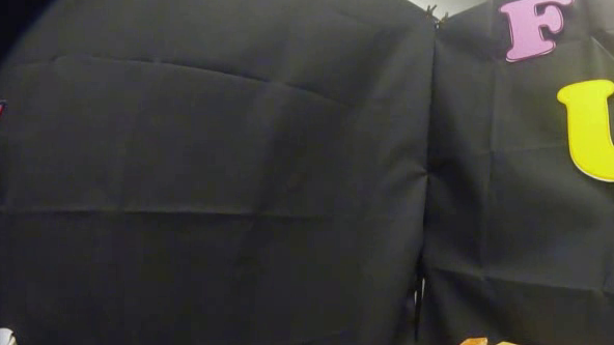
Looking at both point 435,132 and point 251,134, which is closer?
point 251,134

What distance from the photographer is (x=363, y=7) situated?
3.291 feet

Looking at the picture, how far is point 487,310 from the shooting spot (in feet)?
2.302

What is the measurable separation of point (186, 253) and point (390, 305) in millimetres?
596

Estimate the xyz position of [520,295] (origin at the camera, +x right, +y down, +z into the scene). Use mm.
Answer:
(488, 325, 625)

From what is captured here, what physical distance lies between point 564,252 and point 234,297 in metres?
0.744

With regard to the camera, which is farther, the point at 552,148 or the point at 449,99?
the point at 449,99

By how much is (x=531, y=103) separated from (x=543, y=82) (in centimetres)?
8.1

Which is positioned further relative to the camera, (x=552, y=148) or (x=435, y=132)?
(x=435, y=132)

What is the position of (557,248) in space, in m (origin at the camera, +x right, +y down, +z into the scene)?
(0.539, 0.173, 0.574)

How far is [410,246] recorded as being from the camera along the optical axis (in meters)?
0.953

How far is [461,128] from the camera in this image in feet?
3.182

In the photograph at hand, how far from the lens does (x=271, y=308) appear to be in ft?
2.392

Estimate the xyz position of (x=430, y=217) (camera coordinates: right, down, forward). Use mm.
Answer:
(383, 156, 997)

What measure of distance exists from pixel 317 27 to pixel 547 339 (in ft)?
3.649

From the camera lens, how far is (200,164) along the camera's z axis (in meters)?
0.723

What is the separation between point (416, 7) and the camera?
1.131m

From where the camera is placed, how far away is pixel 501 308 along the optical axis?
2.178 ft

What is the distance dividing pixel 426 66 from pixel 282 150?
65.1 cm

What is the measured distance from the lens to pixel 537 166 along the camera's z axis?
0.687m

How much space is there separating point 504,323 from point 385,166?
1.951 ft
